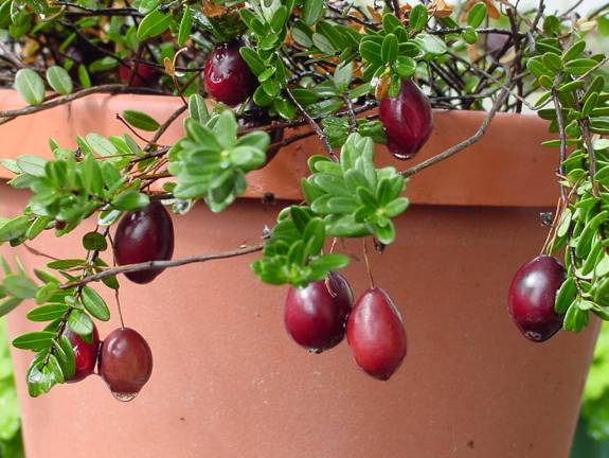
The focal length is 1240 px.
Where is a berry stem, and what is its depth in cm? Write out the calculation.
Location: (368, 263)
Edge pixels: (362, 239), (373, 288)
Size in pixels = √((373 − 362)² + (288 − 239)²) = 50 px
Physical size ≈ 1.1 cm
Distance from the camera = focal length × physical size / size in pixels = 1240 × 1.1 / 50 = 27.3 cm
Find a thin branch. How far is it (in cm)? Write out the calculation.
Location: (160, 265)
Edge pixels: (60, 286), (262, 246)
Size in pixels = √((262 − 60)² + (286 − 246)²) = 206 px
Physical size ≈ 4.3 cm
Distance from the camera = focal length × physical size / size in pixels = 1240 × 4.3 / 206 = 25.9 cm
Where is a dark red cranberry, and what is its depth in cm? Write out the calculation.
Location: (376, 334)
Edge pixels: (371, 289), (382, 380)
Size in pixels = √((382 − 371)² + (380 − 289)²) = 92 px
Physical size ≈ 1.8 cm
Distance from the camera = focal length × physical size / size in pixels = 1240 × 1.8 / 92 = 24.3 cm
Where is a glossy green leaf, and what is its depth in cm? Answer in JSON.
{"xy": [30, 86], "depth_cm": 31.1}
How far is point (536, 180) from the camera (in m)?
0.346
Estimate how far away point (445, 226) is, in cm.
34.0
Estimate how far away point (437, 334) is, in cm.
34.3
